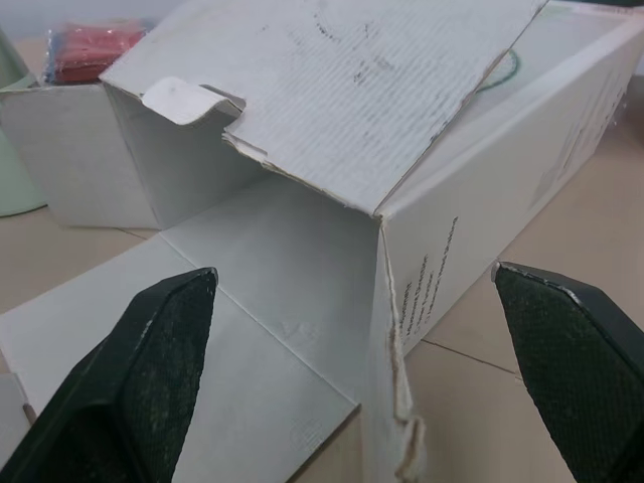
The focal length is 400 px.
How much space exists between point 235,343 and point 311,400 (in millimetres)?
41

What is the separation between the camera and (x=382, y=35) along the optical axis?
0.399 feet

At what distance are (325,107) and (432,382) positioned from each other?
103 millimetres

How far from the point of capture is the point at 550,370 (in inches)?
2.99

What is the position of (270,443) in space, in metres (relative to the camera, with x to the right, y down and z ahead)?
(-0.017, 0.067, 0.133)

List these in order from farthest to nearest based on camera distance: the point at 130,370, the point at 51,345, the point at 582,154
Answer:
the point at 582,154, the point at 51,345, the point at 130,370

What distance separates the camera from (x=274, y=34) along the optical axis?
0.14 meters

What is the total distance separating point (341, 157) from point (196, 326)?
53 millimetres

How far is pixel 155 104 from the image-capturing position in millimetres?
123

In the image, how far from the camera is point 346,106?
0.362 ft

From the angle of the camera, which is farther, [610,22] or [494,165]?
[610,22]

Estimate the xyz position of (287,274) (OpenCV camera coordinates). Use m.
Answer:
(-0.017, 0.014, 0.192)

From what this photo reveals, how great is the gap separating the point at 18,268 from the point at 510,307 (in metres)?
0.23

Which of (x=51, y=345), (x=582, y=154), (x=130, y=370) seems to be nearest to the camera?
(x=130, y=370)

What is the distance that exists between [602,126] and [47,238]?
33.0 centimetres

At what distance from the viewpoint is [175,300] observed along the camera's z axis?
76 millimetres

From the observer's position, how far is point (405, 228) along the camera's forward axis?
96mm

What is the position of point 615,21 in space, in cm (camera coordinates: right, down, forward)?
(14.6, -11.1, 19.5)

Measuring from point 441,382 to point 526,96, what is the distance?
105 mm

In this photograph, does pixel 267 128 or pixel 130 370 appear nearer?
pixel 130 370

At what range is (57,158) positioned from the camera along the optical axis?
194 mm

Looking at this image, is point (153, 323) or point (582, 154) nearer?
point (153, 323)

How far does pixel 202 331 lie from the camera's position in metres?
0.09
